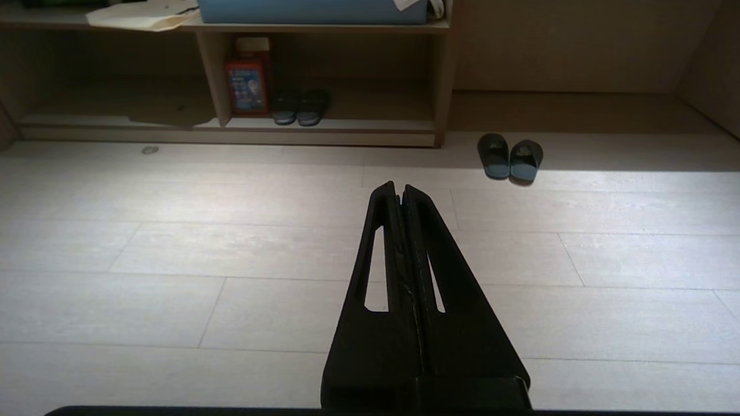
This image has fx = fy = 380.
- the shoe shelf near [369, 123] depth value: 1.42 meters
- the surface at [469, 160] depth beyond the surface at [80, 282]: 0.43 meters
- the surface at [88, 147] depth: 1.42 meters
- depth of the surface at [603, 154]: 1.40 meters
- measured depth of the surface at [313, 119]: 1.40 meters
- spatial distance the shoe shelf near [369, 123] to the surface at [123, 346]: 1.02 meters
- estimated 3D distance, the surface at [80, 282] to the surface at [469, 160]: 1.22 meters
